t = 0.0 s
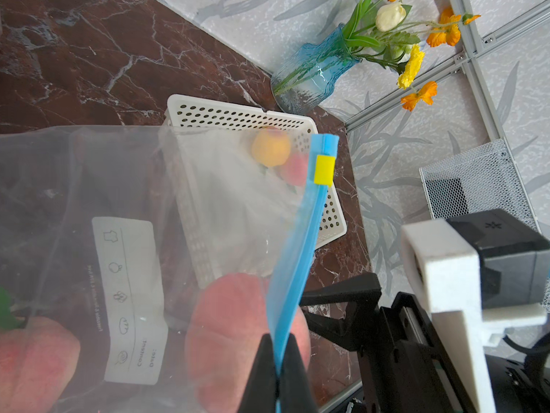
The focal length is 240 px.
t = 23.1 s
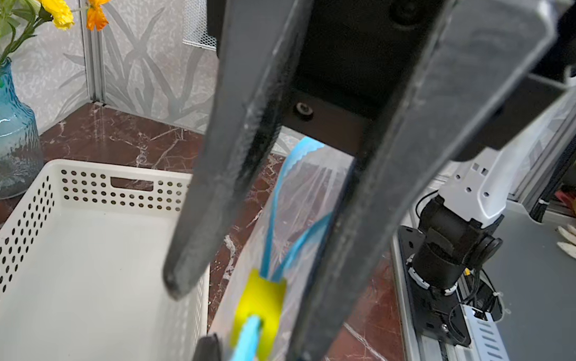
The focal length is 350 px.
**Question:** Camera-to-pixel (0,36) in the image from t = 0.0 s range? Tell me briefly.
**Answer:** 284 mm.

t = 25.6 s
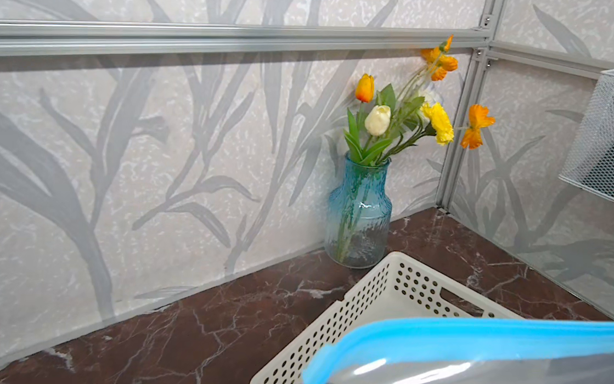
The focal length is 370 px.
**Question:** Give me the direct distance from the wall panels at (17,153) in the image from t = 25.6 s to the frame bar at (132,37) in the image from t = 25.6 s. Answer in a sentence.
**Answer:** It comes to 190 mm.

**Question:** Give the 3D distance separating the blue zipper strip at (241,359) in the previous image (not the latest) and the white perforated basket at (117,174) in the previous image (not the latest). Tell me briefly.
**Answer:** roughly 499 mm

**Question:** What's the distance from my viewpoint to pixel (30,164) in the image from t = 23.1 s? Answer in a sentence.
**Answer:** The camera is 531 mm from pixel (30,164) in the image from t = 23.1 s.

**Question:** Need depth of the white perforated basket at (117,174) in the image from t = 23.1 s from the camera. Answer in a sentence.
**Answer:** Its depth is about 510 mm.

